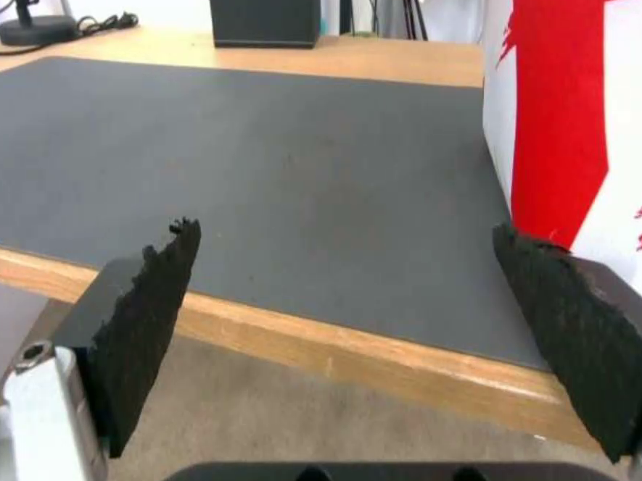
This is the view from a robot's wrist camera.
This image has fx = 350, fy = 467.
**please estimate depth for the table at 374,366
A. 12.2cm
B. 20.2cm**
B

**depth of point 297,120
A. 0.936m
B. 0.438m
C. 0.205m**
B

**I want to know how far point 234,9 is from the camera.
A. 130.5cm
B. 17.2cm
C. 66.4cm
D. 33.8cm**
C

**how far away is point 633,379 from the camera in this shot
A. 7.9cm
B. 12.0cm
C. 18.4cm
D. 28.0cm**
A

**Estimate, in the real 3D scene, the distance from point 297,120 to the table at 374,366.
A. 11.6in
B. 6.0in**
A

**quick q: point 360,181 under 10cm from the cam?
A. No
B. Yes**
A

